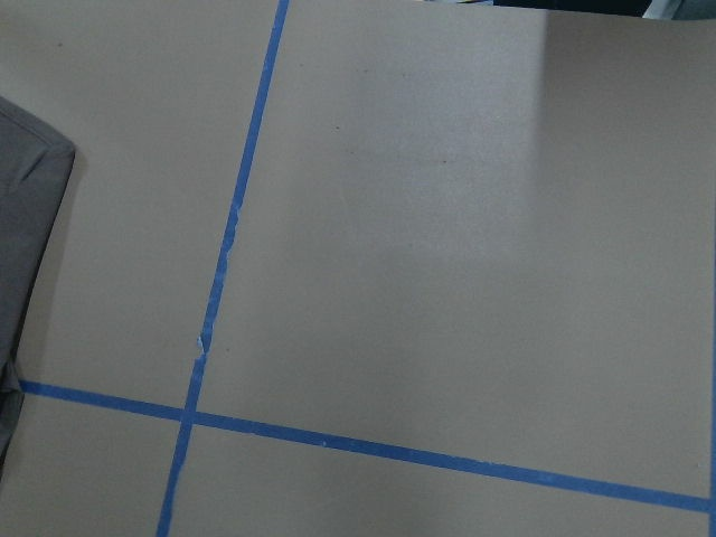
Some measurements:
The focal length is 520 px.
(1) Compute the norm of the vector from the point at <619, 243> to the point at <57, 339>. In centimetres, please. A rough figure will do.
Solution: About 48cm, straight-line.
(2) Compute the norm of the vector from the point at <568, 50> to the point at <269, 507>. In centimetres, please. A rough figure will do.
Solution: About 46cm, straight-line.
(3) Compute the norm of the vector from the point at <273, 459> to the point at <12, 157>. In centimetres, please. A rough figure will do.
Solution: About 37cm, straight-line.
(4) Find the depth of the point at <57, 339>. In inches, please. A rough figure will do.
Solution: 17in, roughly.
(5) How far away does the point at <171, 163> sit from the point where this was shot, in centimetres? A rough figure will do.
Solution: Maybe 47cm.
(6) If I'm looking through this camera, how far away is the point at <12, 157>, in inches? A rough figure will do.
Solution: 19in from the camera.
